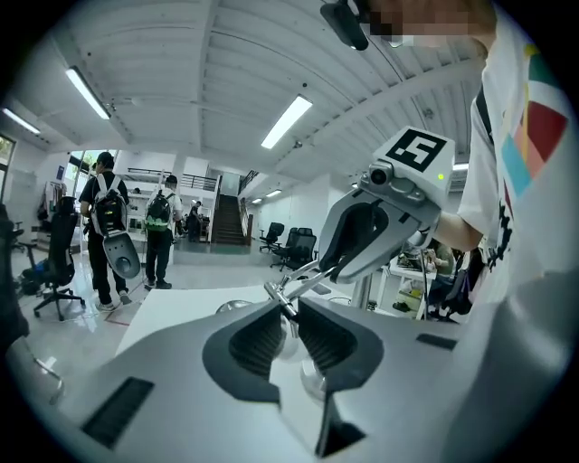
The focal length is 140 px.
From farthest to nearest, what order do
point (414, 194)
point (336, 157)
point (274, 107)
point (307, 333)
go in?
point (336, 157) > point (274, 107) > point (414, 194) > point (307, 333)

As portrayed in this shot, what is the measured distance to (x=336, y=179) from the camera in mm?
3723

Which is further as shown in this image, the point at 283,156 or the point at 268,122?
the point at 283,156

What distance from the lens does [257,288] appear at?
0.652 meters

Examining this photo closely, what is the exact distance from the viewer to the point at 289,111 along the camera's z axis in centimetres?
133.9

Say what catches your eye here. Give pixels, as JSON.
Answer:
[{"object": "elbow joint", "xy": [282, 299]}]

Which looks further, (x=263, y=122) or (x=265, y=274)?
(x=265, y=274)

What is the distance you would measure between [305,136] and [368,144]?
4.228 ft

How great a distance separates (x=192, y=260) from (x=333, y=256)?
404.2 centimetres

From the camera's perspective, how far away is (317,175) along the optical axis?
395.5cm

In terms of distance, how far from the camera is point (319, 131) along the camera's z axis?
6.746ft

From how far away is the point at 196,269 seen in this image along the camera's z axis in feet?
9.217

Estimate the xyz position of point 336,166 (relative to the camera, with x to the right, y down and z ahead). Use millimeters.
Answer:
(1276, -1759, 3372)

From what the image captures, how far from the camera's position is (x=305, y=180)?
4.137 meters

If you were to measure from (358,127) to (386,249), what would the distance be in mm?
2757

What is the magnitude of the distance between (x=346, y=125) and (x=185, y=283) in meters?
3.819

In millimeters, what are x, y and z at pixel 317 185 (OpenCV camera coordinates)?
(825, -1389, 3945)

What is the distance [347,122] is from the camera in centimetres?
162.2
